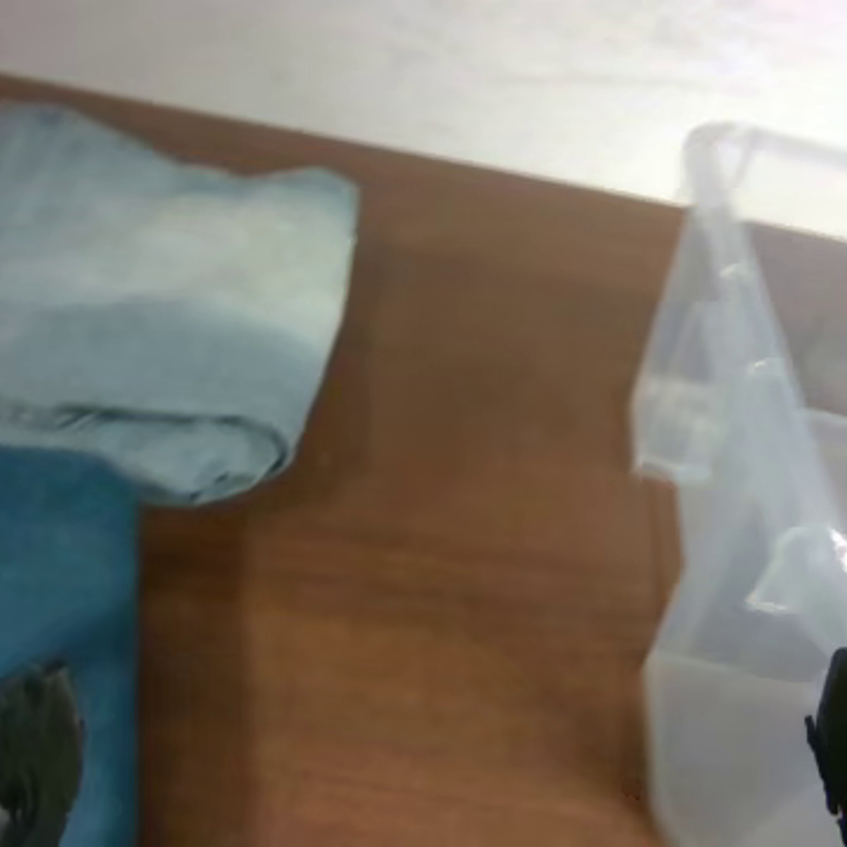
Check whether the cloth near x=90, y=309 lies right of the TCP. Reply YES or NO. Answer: NO
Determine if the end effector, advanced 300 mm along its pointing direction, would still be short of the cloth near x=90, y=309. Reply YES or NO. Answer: NO
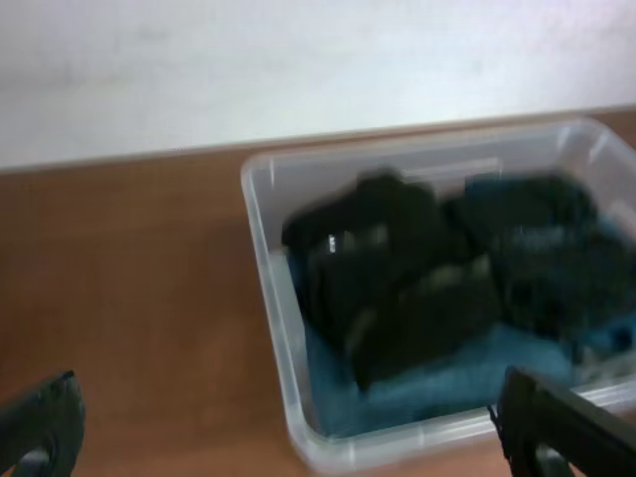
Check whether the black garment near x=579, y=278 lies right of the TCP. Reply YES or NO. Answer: YES
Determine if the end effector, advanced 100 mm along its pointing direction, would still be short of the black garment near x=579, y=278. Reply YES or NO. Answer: YES
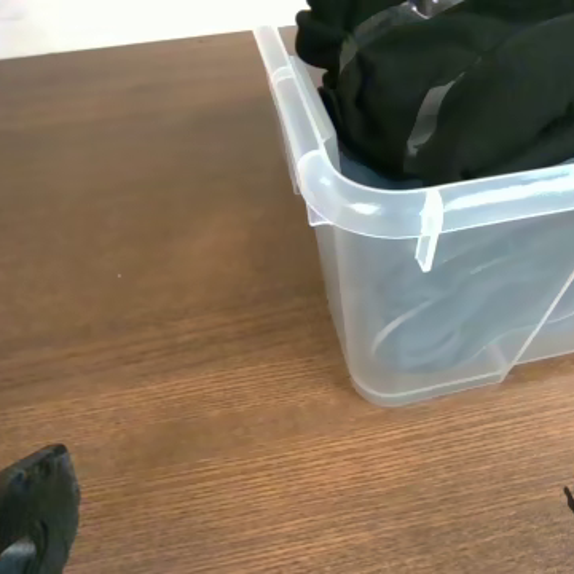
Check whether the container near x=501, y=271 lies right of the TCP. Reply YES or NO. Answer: YES
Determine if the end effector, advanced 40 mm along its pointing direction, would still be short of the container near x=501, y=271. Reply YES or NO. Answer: YES
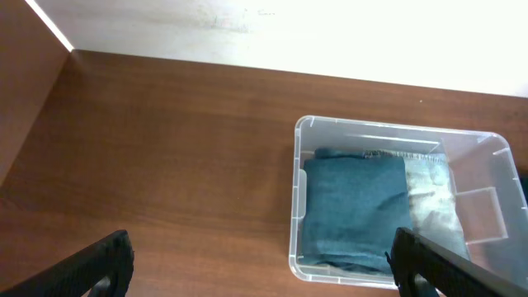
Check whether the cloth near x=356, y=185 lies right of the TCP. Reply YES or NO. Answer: YES
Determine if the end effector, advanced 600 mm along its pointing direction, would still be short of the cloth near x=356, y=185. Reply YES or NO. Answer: NO
